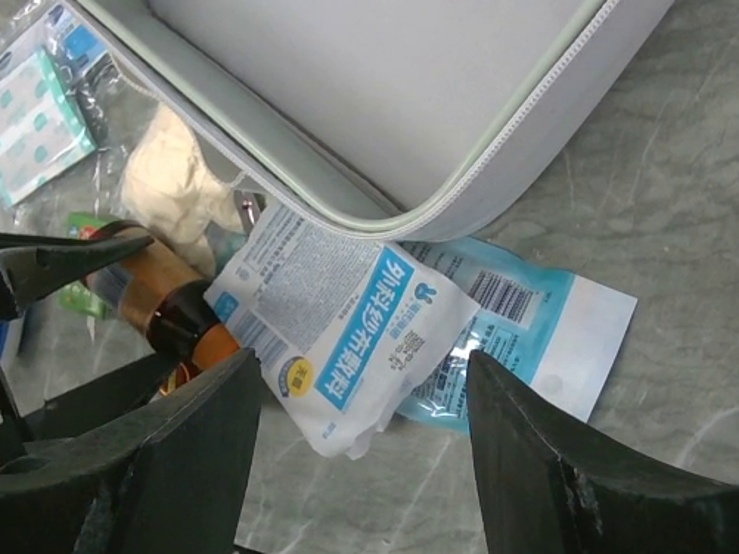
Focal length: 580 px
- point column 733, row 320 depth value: 231 mm
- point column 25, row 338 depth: 382 mm
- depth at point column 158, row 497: 82 mm
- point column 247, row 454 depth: 131 mm
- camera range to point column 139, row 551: 76 mm
